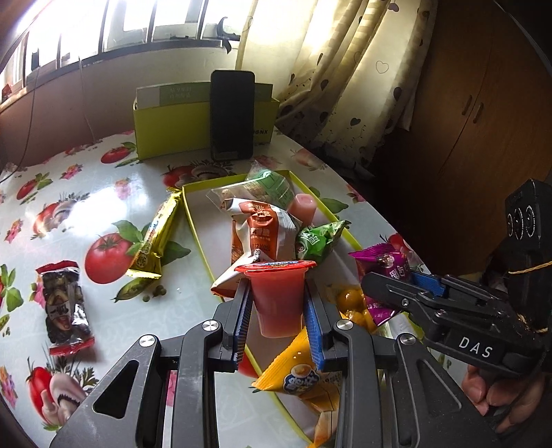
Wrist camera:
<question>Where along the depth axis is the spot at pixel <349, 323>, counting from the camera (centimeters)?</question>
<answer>Approx. 8cm.</answer>
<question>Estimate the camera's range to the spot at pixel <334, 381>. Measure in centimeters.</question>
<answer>Approx. 11cm.</answer>
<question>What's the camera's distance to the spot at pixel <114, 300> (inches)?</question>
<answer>Approx. 6in.</answer>
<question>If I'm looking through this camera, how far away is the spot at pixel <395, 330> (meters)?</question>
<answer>Approx. 0.19m.</answer>
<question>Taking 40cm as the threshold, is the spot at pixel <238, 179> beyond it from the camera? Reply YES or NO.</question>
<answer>NO.</answer>
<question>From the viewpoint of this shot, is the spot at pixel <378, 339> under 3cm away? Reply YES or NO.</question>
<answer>NO.</answer>
